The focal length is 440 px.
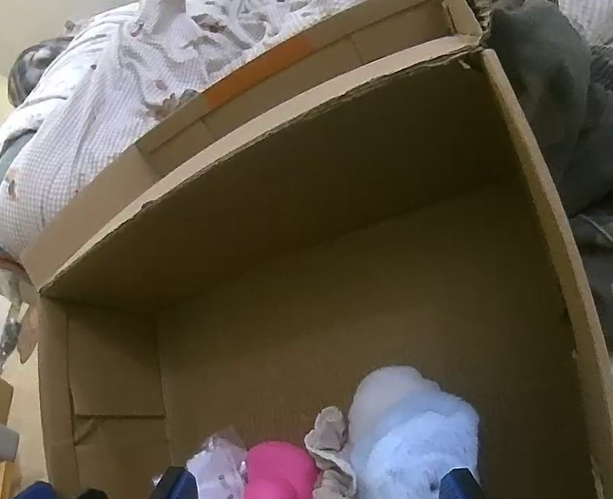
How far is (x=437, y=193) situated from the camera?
222mm

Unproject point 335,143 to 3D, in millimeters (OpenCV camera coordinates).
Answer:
(11, -44, 177)

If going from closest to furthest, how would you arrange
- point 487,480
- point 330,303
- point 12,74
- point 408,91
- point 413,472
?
point 413,472, point 408,91, point 487,480, point 330,303, point 12,74

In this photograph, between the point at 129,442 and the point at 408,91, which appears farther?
the point at 129,442

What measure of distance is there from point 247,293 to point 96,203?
15.2 cm

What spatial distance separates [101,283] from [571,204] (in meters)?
0.27

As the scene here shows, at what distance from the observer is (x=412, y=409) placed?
0.16 meters

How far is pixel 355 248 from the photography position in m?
0.25

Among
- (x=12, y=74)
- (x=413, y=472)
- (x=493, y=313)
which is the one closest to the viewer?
(x=413, y=472)

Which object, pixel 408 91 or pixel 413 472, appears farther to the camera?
pixel 408 91

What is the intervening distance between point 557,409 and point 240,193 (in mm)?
175

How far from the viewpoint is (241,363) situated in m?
0.27

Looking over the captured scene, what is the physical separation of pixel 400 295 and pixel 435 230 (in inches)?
1.55

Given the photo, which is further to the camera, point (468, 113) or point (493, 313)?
point (493, 313)

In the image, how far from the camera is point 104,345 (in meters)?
0.28

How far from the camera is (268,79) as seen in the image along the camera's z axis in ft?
1.08

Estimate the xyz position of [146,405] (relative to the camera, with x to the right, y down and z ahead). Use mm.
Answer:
(-117, 107, 288)

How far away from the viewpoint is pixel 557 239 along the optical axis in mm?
112

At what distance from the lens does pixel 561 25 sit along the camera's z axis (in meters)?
0.17

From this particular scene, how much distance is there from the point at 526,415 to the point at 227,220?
0.568 feet

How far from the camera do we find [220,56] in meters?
0.71

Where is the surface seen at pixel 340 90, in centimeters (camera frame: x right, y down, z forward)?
(1.2, -5.9, 15.4)

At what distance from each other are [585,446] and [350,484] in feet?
0.36
